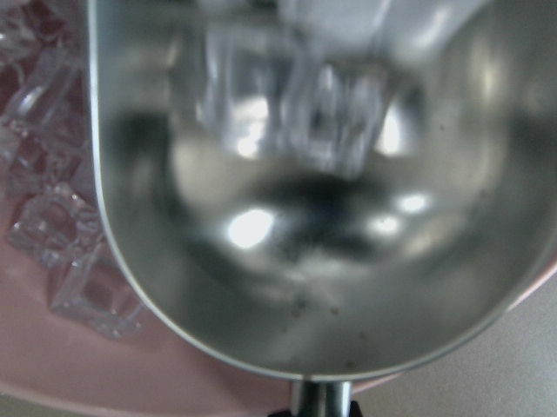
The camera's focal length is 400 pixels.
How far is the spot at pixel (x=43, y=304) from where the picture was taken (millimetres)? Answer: Around 131 mm.
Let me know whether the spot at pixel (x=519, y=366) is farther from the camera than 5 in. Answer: yes
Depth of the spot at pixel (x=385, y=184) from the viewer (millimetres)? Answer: It's roughly 117 mm from the lens.
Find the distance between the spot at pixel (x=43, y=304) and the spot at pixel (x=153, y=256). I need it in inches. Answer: I'd say 2.3 in.
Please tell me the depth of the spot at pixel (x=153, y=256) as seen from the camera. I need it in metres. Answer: Roughly 0.099 m.
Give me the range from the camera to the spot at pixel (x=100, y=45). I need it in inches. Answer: It's about 3.5 in away.
